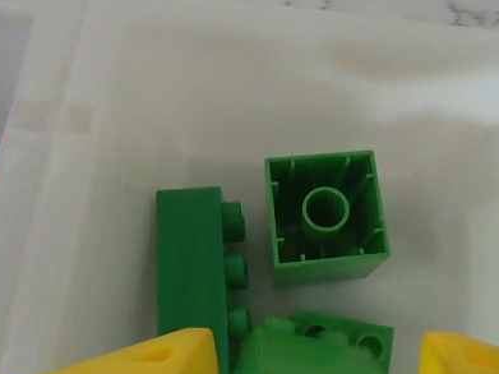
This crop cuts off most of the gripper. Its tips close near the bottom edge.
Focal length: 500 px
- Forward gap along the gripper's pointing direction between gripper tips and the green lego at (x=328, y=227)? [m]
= 0.049
